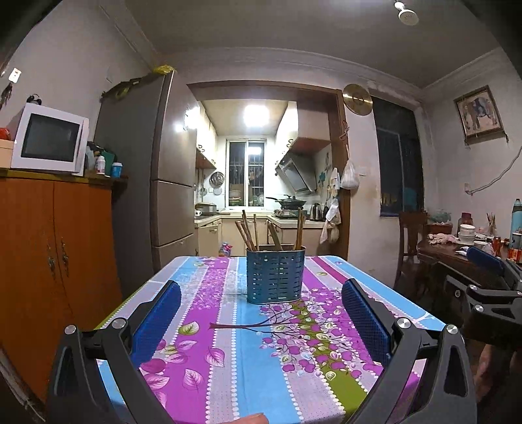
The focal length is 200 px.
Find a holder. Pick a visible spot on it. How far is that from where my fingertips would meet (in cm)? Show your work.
Where the fingertips would meet: pixel (259, 274), depth ≈ 13.1 cm
Holder: pixel (276, 276), depth ≈ 47.8 cm
Ahead = object depth − fingertip depth = 47.8 − 13.1 = 34.7 cm
Right of the fingertips ≈ 3.9 cm
Down from the fingertips ≈ 9.7 cm
Straight-line distance = √(ahead² + right² + down²) = √(34.7² + 3.9² + 9.7²) = 36.2 cm
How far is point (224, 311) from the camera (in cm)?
43.7
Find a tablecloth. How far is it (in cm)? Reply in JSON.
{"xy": [228, 375], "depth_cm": 23.7}
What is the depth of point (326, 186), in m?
2.141
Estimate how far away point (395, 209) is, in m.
1.773
